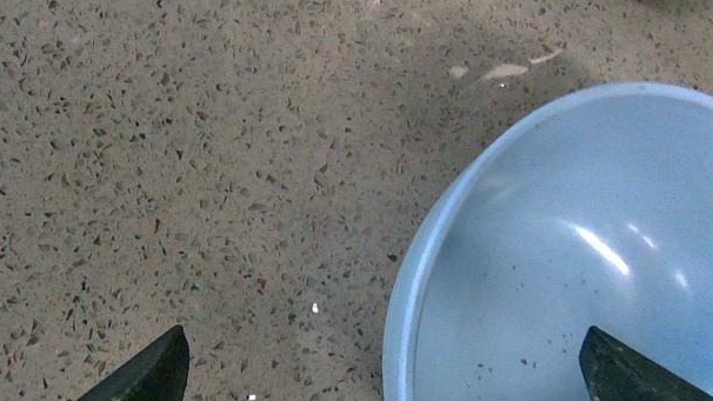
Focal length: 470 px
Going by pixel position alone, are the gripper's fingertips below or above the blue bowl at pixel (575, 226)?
below

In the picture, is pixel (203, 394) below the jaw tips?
yes

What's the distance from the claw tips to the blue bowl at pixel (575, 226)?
9.4cm

